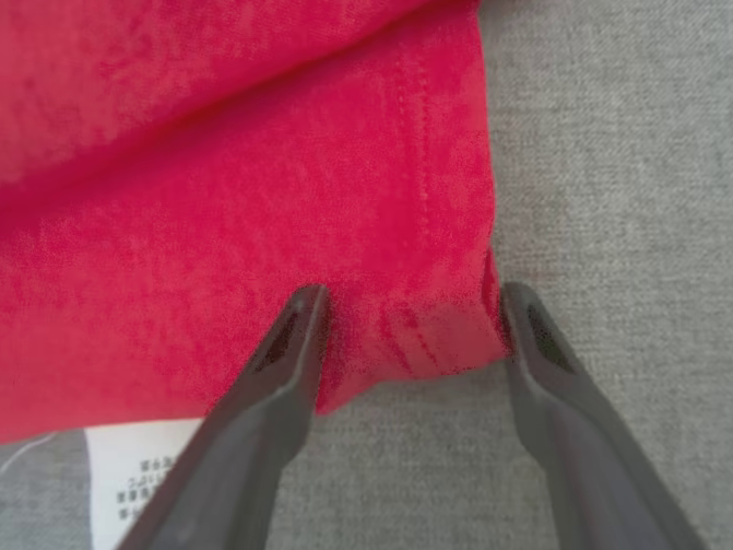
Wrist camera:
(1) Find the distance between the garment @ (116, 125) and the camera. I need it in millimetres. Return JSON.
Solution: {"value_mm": 92}
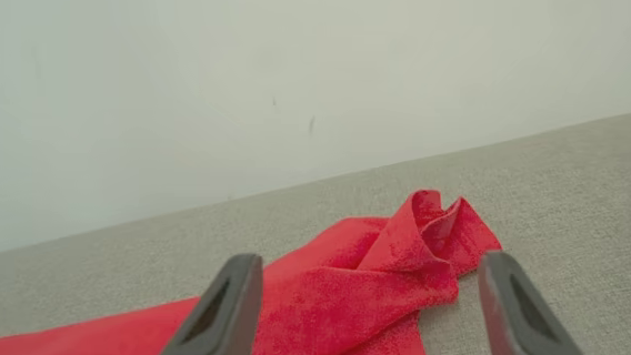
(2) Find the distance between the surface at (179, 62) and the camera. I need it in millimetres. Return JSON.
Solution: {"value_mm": 587}
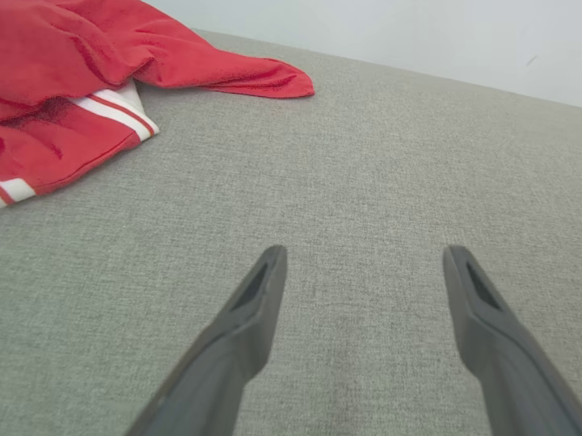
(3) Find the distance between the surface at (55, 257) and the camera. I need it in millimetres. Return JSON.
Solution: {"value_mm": 195}
